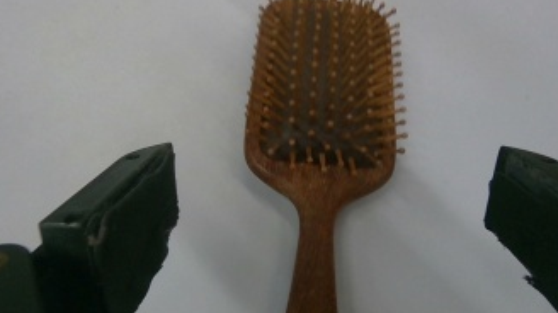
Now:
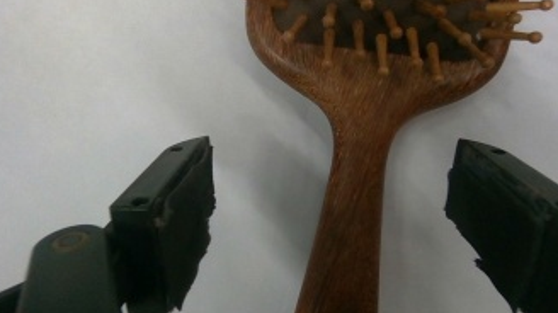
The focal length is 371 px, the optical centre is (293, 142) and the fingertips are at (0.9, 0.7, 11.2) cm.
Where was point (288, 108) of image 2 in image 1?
[269, 206]
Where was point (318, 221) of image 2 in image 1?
[292, 273]
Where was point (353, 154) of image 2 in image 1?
[312, 224]
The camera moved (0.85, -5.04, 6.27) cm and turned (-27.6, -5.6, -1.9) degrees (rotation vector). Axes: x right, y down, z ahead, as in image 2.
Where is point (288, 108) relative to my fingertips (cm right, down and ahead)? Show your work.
Match in image 1: (269, 206)
Lens distortion: small
Corrected for the turn = (269, 206) rotated by (27.6, 5.6, 1.9) degrees = (307, 22)
Disparity in y = 22 - 108 = -86 px
Pixels from centre = 22 - 142 = -120 px
Depth = (focal length * move down - pixels from centre * move ahead) / disparity = (371 * (-5.04) - (-120) * 6.27) / (-86) = (-1869.84 - (-752.4)) / (-86) = -1117.44 / (-86) = 13.0 cm
Right of the camera = (x - centre x) * depth / focal length = (288 - 293) * 13.0 / 371 = -0.2 cm
Down from the camera = (y - centre y) * depth / focal length = (108 - 142) * 13.0 / 371 = -1.2 cm
Offset = (right, down, depth) - fingertips = (-0.2, -1.2, 13.0) - (0.9, 0.7, 11.2) = (-1.1, -1.9, 1.8) cm
Would closing now pinch that exact spot? no
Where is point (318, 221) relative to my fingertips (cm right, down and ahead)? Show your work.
Match in image 1: (292, 273)
Lens distortion: small
Corrected for the turn = (292, 273) rotated by (27.6, 5.6, 1.9) degrees = (327, 89)
Disparity in y = 89 - 221 = -132 px
Pixels from centre = 89 - 142 = -53 px
Depth = (focal length * move down - pixels from centre * move ahead) / disparity = (371 * (-5.04) - (-53) * 6.27) / (-132) = (-1869.84 - (-332.31)) / (-132) = -1537.53 / (-132) = 11.6 cm
Right of the camera = (x - centre x) * depth / focal length = (318 - 293) * 11.6 / 371 = 0.8 cm
Down from the camera = (y - centre y) * depth / focal length = (221 - 142) * 11.6 / 371 = 2.5 cm
Offset = (right, down, depth) - fingertips = (0.8, 2.5, 11.6) - (0.9, 0.7, 11.2) = (-0.1, 1.8, 0.4) cm
Would closing now pinch that exact spot? no
